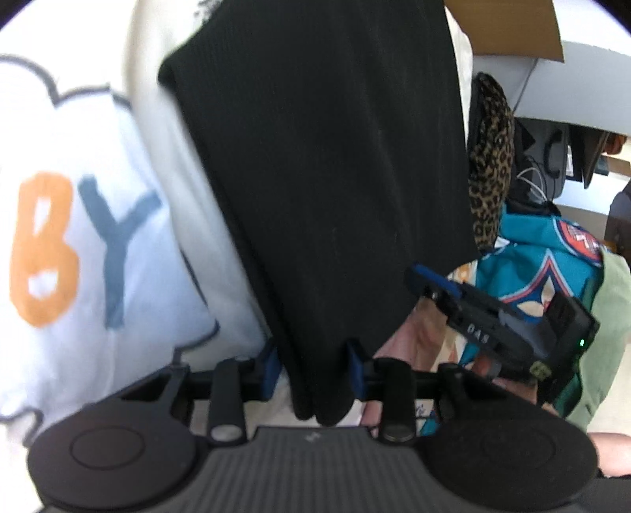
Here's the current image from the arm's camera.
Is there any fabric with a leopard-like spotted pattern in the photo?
Yes, an item with a leopard-like spotted pattern is visible.
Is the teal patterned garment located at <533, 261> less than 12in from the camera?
no
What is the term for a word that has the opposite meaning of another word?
Such a word is called an antonym.
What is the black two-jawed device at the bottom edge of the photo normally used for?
Gripping and holding objects
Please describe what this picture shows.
A black gripper is positioned at a piece of dark ribbed fabric lying on white printed bedding, with a second gripping device, a hand and various colourful fabrics on the right.
